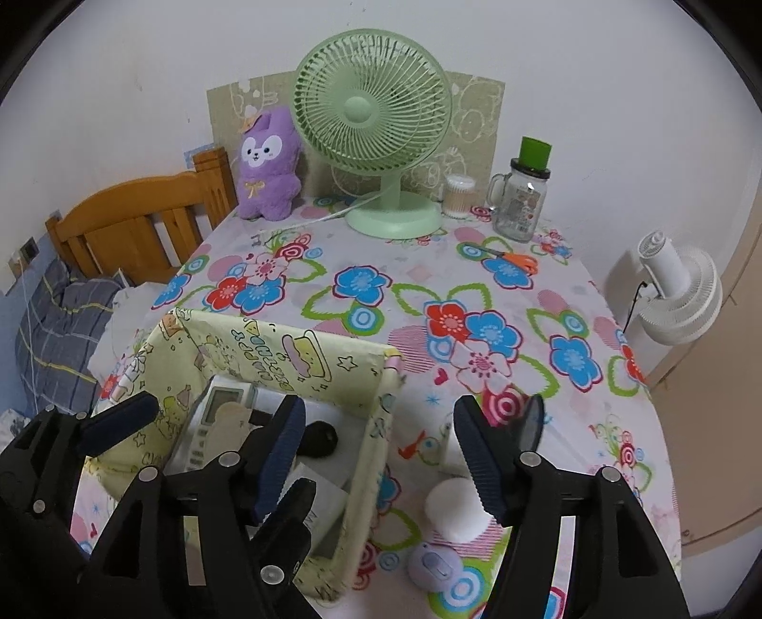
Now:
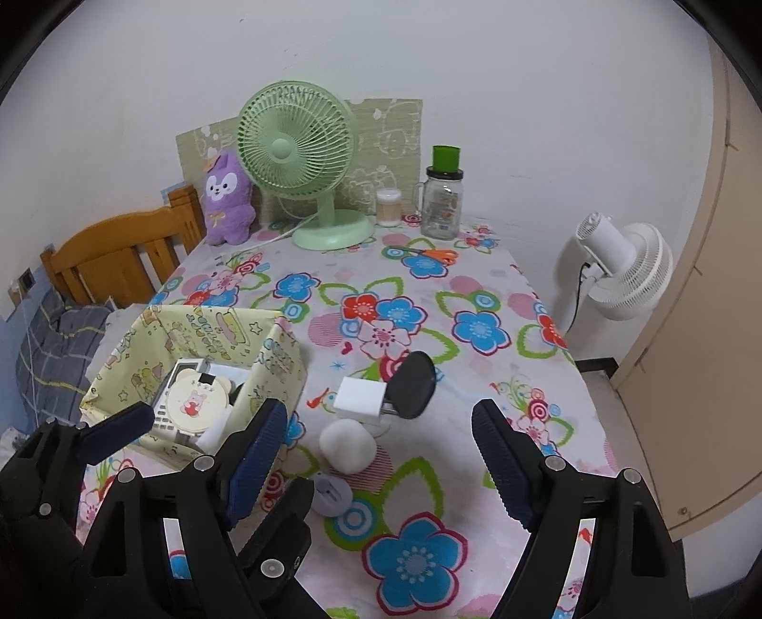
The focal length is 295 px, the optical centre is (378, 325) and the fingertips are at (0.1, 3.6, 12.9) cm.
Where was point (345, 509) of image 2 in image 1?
[453, 582]
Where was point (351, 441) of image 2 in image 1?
[463, 505]
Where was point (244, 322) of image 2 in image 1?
[330, 353]
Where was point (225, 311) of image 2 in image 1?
[297, 333]
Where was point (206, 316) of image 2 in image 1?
[266, 337]
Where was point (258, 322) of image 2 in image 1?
[353, 356]
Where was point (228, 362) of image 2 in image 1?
[288, 392]
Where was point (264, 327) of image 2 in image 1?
[361, 364]
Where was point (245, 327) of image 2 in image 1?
[330, 360]
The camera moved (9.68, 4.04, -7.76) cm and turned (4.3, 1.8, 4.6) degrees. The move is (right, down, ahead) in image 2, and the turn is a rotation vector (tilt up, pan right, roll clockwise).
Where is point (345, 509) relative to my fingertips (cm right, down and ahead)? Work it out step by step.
In image 1: (453, 582)
Lens distortion: too large to triangulate
Depth by eye ≈ 21.5 cm
Right of the camera ≈ -2.9 cm
Down from the camera ≈ 15.7 cm
Offset = (right, down, depth) − fingertips = (-2.9, 15.7, 21.5) − (0.1, 3.6, 12.9) = (-3.0, 12.1, 8.6) cm
Is that point where the fingertips would close? no
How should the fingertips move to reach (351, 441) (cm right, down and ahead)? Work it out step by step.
In image 1: (463, 505)
Lens distortion: too large to triangulate
Depth by eye ≈ 25.4 cm
Right of the camera ≈ -2.5 cm
Down from the camera ≈ 10.6 cm
Offset = (right, down, depth) − fingertips = (-2.5, 10.6, 25.4) − (0.1, 3.6, 12.9) = (-2.6, 7.0, 12.5) cm
Is that point where the fingertips would close? no
